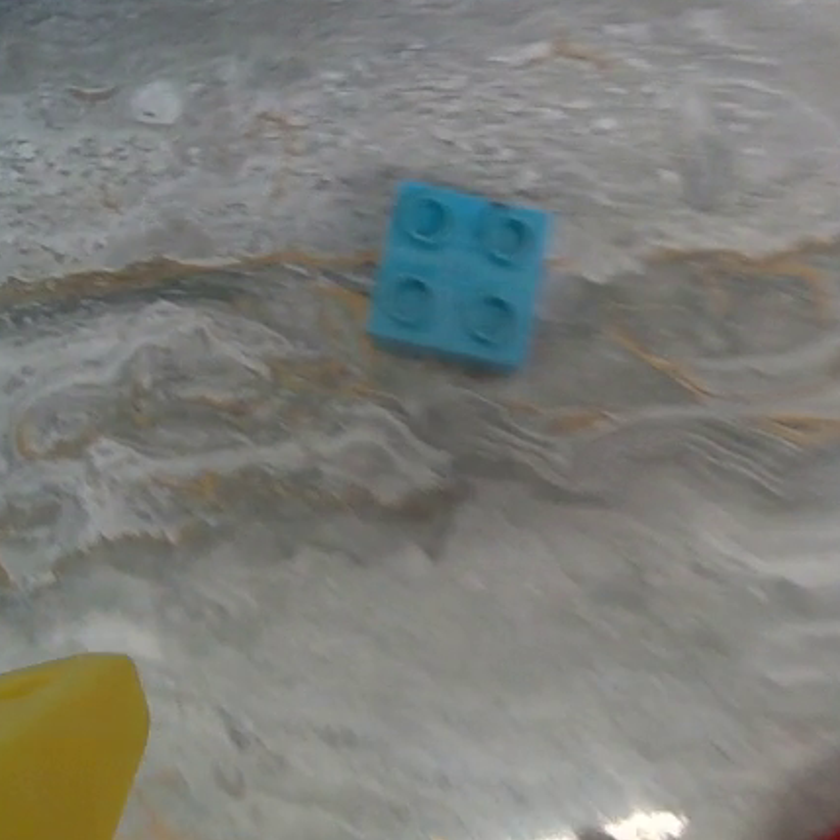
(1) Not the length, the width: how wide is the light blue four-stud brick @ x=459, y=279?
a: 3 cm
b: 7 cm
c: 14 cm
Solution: a
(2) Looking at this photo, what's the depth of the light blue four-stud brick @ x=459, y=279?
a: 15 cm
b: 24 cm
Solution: a
